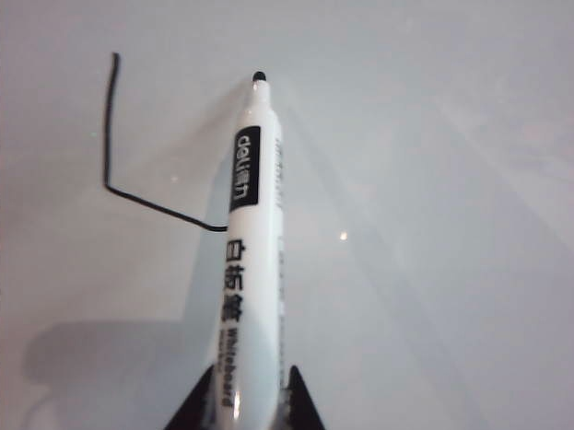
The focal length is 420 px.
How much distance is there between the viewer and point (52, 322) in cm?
21.5

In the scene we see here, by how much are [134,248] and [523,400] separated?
0.209 metres

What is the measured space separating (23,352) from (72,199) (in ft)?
0.334

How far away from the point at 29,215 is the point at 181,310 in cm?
8.0

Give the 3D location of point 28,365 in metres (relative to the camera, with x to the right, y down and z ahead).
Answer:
(-0.140, 0.081, 0.229)

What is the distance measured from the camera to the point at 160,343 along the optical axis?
21.5 cm

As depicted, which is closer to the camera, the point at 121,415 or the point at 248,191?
the point at 248,191

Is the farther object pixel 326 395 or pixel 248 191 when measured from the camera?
pixel 326 395

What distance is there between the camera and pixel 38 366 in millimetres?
229

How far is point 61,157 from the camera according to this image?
0.177m

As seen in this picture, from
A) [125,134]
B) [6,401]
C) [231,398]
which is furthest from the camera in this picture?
[6,401]

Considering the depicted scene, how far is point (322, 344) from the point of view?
0.684 feet

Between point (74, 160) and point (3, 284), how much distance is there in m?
0.080

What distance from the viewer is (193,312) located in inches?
8.07

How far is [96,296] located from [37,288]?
29 mm

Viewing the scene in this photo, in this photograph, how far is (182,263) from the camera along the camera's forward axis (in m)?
0.193

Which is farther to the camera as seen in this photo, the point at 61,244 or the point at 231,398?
the point at 61,244

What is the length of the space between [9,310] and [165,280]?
8.6 centimetres

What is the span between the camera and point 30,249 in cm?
19.5

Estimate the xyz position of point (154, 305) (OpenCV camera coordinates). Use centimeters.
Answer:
(-6.4, 4.4, 20.5)

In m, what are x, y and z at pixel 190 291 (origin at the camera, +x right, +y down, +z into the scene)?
(-0.046, 0.036, 0.200)

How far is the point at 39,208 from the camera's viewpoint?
186 millimetres

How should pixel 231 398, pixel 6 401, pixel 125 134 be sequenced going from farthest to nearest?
pixel 6 401
pixel 125 134
pixel 231 398
